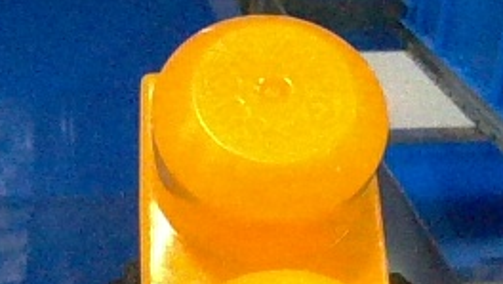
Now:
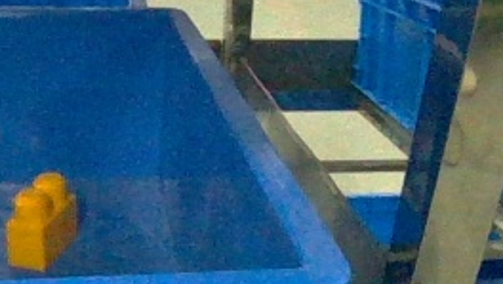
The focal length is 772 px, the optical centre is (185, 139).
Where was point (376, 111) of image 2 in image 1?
[432, 61]
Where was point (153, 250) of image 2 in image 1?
out of view
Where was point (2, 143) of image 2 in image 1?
out of view
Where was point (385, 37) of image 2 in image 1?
out of view
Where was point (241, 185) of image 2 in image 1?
out of view
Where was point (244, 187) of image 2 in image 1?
out of view
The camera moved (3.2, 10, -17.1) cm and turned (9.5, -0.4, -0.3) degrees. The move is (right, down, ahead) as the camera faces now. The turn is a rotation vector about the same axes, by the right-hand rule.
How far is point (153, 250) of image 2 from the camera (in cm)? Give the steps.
In image 1: out of view, so can't triangulate
Depth by eye ≈ 62.1 cm
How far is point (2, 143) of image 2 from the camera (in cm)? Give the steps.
In image 1: out of view, so can't triangulate
Depth by eye ≈ 72.2 cm
